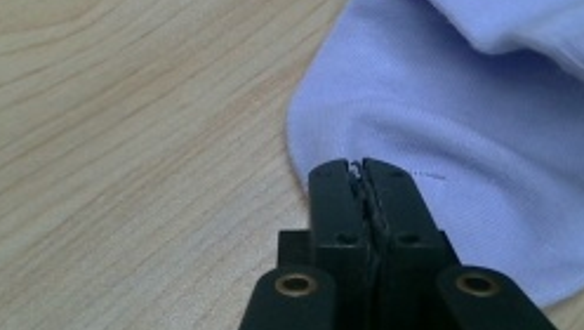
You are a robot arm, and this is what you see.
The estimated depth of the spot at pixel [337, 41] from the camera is 12.4 centimeters.
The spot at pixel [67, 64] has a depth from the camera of 13.1 centimeters.
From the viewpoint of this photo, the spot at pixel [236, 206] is 11.6 centimeters away.
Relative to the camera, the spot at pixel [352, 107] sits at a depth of 10.8 centimeters.
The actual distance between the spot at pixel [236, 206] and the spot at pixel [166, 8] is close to 6.2 centimeters.
